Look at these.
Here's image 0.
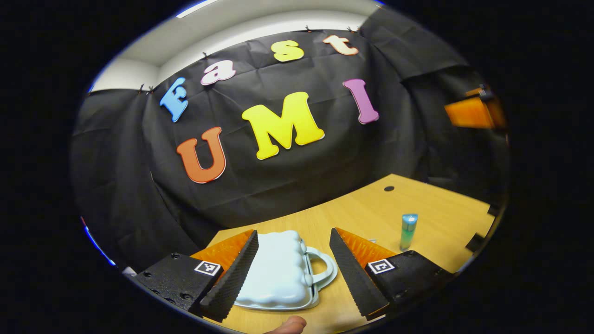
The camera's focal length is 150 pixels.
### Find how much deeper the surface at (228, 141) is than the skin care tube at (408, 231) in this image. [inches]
17 in

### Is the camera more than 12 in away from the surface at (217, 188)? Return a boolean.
True

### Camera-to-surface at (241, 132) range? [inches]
26 in

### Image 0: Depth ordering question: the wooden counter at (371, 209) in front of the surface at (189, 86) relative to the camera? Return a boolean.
True

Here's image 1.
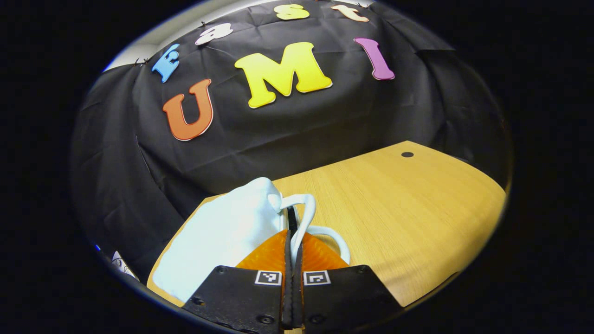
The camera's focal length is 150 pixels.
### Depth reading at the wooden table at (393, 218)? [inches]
9 in

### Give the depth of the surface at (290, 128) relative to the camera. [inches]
21 in

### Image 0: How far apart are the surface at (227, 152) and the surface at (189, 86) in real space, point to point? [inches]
24 in

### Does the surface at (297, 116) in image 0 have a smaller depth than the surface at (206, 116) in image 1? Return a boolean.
False

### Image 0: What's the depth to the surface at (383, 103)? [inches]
26 in

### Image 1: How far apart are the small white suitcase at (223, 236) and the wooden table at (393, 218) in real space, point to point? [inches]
12 in

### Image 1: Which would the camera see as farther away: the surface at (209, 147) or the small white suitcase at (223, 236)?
The surface at (209, 147)

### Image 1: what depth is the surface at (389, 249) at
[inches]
7 in

